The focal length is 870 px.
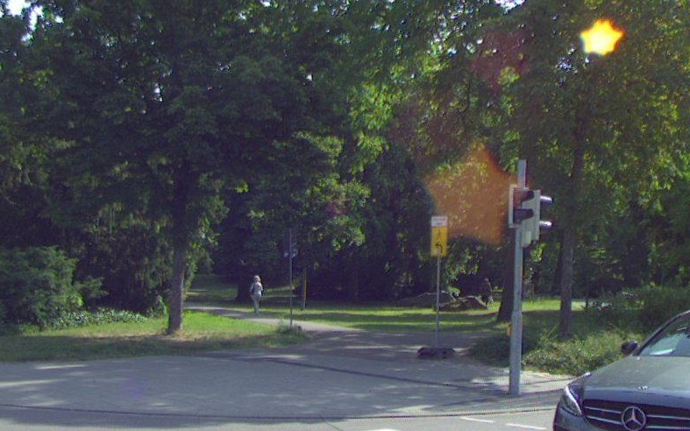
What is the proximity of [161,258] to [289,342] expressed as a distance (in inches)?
327

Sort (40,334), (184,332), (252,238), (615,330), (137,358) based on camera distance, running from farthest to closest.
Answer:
(252,238), (184,332), (40,334), (615,330), (137,358)

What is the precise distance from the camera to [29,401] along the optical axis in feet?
35.8

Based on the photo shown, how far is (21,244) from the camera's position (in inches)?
1058

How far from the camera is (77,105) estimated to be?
20.4 metres

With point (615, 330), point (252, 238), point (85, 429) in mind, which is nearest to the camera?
point (85, 429)

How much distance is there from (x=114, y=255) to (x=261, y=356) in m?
12.2

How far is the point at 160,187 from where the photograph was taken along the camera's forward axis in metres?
21.2

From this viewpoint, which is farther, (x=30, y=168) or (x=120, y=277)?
(x=120, y=277)

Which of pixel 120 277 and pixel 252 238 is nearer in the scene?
pixel 120 277

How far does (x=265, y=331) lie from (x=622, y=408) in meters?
17.7

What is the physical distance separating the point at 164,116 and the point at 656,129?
422 inches

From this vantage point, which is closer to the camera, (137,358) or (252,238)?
(137,358)

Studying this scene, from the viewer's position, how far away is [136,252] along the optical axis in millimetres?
27373

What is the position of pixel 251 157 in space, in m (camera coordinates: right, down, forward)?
(-2.33, -1.35, 21.20)

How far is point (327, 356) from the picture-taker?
17.7 meters

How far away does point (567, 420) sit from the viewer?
24.9 feet

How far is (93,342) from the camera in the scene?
19022mm

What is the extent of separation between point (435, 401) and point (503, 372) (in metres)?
4.43

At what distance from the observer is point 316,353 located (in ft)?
59.5

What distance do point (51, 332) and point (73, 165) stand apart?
434 centimetres

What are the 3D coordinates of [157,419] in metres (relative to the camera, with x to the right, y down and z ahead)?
(-2.20, 2.29, 9.84)

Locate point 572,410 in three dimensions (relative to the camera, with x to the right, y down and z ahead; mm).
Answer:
(1897, 1594, 7572)
